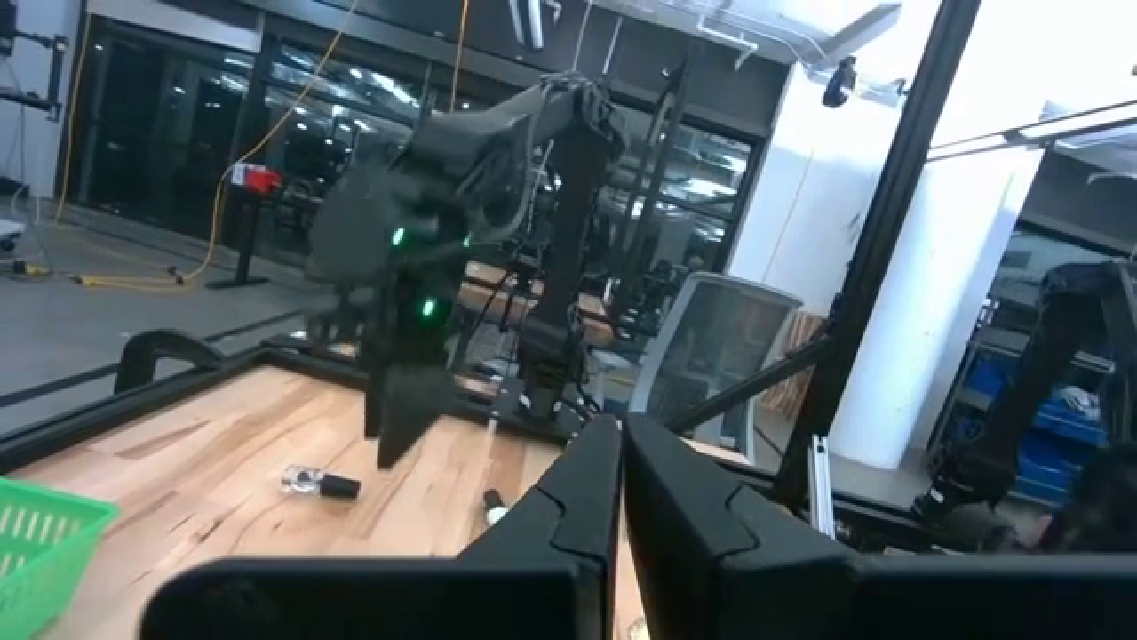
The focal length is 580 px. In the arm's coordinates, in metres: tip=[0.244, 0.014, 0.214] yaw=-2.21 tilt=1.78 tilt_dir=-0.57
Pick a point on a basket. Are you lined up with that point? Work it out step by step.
Basket: at (54, 523)
Spot straight below the gripper: below the picture
Offset right in the picture ≈ -0.259 m
Offset up in the picture ≈ 0.199 m
Picture right, in the arm's axes = (cos(yaw), sin(yaw)) = (cos(-2.21), sin(-2.21)) = (-0.597, -0.803)
Picture up, in the arm's axes = (-sin(yaw), cos(yaw)) = (0.803, -0.597)
Move = offset right * picture right + offset up * picture up = -0.259 * (-0.597, -0.803) + 0.199 * (0.803, -0.597) = (0.314, 0.089) m
Goal = tip + move = (0.244, 0.014) + (0.314, 0.089) = (0.558, 0.103) m
Distance to move = sqrt(0.314^2 + 0.089^2) = 0.326 m
Lined up (within 0.02 m)? 0.326 >= 0.02, so no
